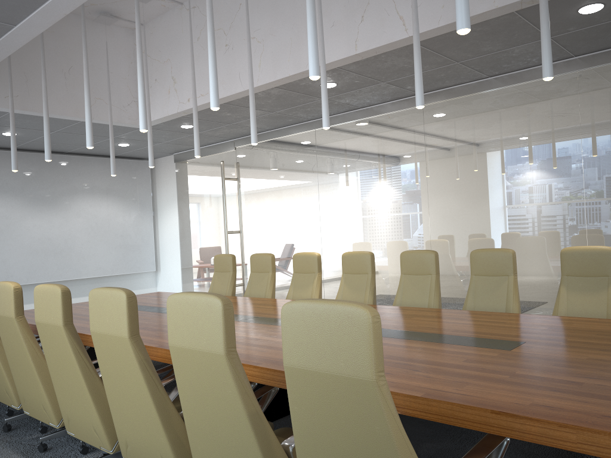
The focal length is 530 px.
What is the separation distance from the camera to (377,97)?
24.5 feet

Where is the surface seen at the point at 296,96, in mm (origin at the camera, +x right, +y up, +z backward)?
(-118, 1796, -7192)

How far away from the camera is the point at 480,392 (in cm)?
238

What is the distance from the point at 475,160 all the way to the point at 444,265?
1.47 metres

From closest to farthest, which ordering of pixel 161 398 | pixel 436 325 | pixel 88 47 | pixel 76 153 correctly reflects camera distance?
pixel 161 398 < pixel 436 325 < pixel 88 47 < pixel 76 153

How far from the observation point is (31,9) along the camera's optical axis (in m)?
4.11

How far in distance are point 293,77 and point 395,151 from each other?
7.25 feet

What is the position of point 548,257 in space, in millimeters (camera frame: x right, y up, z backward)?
(2929, -350, -6391)

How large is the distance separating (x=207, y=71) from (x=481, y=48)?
355 centimetres

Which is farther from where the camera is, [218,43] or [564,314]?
[218,43]

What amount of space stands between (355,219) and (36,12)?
528cm

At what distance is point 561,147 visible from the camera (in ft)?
20.5

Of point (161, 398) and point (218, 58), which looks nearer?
point (161, 398)

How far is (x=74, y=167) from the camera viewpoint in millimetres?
10596

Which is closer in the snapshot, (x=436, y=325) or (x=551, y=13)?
(x=436, y=325)

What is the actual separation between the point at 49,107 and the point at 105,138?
6.42 ft

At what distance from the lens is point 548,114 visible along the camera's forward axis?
6.33m

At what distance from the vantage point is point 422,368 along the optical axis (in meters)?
2.84

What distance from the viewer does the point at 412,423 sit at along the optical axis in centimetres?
445

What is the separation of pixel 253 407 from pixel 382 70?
479cm

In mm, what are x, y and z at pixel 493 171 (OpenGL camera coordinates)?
(2419, 740, -6799)

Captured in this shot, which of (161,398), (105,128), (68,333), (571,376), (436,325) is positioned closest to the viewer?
(571,376)

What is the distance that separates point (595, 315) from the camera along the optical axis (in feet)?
14.6
